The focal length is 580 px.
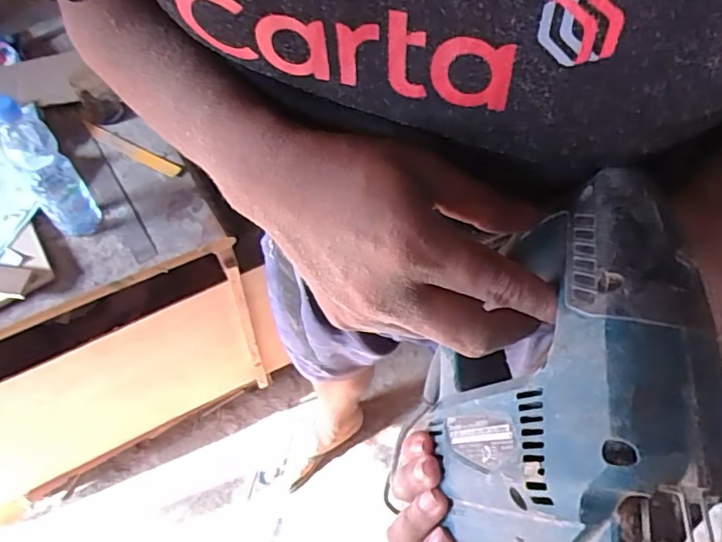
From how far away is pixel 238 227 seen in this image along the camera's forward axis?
0.957 m

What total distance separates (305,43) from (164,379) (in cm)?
98.1

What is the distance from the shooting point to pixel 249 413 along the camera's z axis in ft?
4.285

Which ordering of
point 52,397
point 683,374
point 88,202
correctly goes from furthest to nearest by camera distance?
point 52,397 → point 88,202 → point 683,374

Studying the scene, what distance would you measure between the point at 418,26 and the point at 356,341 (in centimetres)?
51.5

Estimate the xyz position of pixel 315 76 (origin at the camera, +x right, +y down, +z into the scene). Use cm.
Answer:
(-2.0, -8.5, 25.1)

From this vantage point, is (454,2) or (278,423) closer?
(454,2)

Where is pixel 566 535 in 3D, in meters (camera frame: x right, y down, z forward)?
(0.084, 0.109, 0.238)

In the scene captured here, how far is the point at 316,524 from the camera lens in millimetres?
1171

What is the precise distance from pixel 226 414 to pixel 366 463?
13.22 inches

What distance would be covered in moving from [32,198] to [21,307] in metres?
0.178

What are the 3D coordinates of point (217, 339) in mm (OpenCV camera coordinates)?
(-268, 127, 1065)

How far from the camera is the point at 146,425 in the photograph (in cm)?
121.1

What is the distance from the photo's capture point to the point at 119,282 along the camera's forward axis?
82.2cm

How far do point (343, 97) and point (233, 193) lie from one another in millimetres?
77

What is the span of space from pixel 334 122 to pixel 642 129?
0.138m

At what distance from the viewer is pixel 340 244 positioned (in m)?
0.259

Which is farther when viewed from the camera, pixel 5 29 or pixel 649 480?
pixel 5 29

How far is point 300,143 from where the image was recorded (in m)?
0.270

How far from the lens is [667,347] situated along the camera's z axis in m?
0.224

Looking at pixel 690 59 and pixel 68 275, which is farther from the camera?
pixel 68 275

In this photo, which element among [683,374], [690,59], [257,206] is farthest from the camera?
[257,206]

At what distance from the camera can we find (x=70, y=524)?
122.7 centimetres
